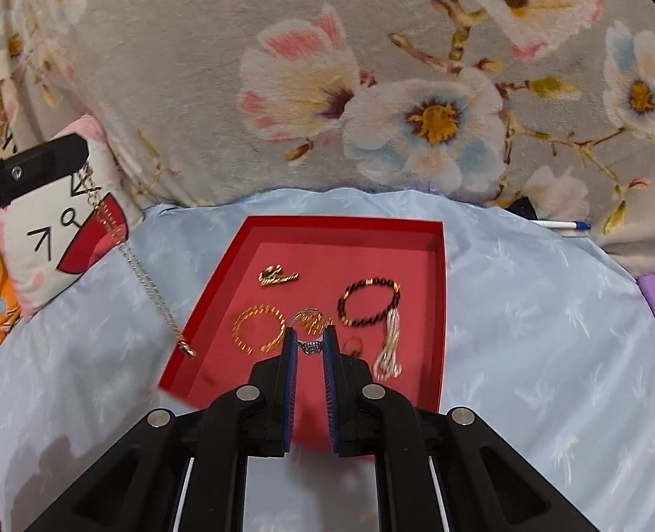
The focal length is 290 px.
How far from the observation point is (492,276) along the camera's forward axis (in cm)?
29.6

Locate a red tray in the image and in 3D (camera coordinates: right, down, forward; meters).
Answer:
(443,307), at (0.101, 0.036, 0.237)

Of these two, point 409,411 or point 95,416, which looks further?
point 95,416

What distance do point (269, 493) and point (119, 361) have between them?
0.852ft

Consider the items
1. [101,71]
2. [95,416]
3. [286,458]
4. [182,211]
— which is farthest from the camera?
[182,211]

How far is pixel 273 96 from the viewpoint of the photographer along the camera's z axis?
0.33 m

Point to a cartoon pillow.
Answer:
(57, 237)

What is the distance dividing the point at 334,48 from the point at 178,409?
0.43 meters

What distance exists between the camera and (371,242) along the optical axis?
1.139 feet

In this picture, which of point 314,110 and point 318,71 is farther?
point 314,110

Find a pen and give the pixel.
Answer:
[560, 224]

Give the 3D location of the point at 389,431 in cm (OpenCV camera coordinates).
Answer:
(1.5, 3.9, 6.0)

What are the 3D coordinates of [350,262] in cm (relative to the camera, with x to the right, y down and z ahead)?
(2.7, -0.4, 34.6)

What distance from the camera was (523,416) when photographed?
200mm

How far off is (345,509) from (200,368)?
0.683 ft

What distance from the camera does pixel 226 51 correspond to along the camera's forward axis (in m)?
0.28

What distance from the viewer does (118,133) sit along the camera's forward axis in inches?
16.84

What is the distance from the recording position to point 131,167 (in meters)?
0.50

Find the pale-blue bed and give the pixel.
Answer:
[543,349]

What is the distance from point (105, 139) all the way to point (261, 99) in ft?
1.44

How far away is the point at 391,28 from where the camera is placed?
22.4 centimetres
